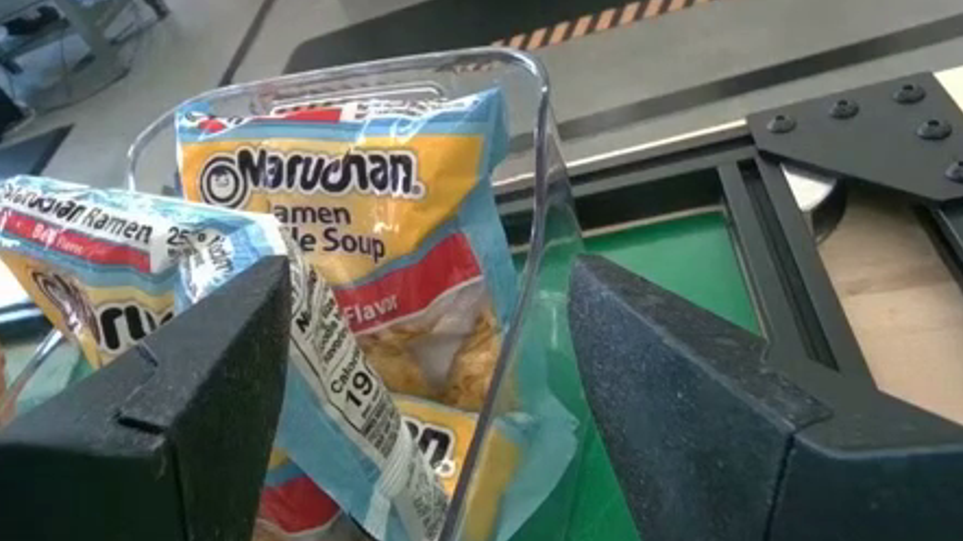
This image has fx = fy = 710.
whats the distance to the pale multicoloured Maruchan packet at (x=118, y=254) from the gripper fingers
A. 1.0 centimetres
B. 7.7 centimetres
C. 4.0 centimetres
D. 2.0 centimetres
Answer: B
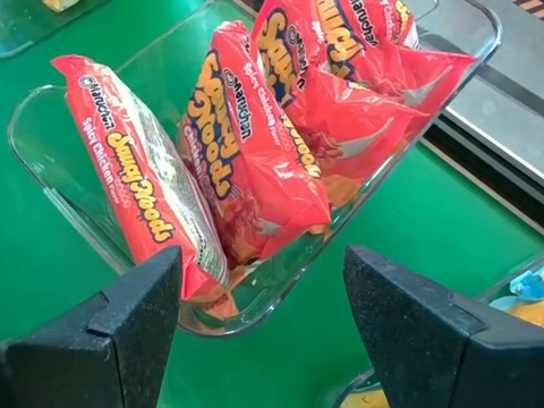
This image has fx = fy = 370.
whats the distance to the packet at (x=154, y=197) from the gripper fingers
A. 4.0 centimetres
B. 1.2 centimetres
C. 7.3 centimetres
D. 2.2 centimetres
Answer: C
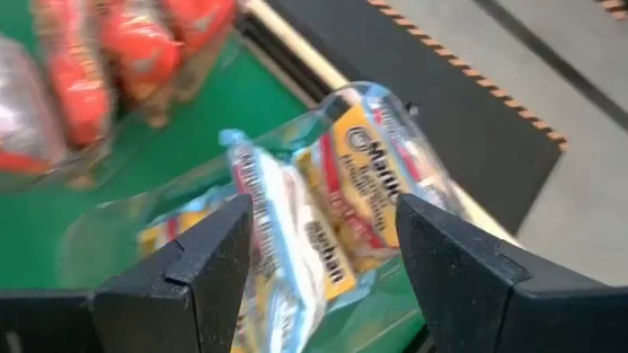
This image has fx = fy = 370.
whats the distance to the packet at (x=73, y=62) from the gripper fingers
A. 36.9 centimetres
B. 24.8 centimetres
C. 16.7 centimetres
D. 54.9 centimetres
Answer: B
